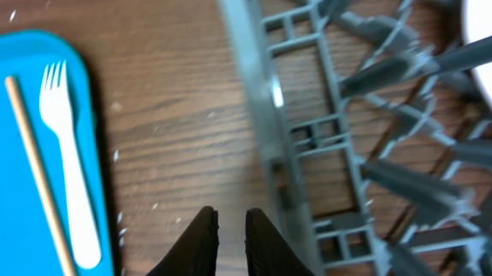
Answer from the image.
(1) What is the depth gap between the gripper fingertips and the white plastic fork, along the approach direction only? Tell me briefly.
Solution: Approximately 123 mm.
(2) What is the depth gap between the gripper fingertips and the teal tray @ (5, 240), along the approach direction only? Tell me briefly.
Solution: Approximately 90 mm.
(3) What is the depth gap between the gripper fingertips and the thin wooden stick, along the approach direction only? Tell me briefly.
Solution: Approximately 108 mm.
(4) quick one: wrist camera frame, up or down for the fingers to point at the teal tray
Tell me briefly.
Solution: Down.
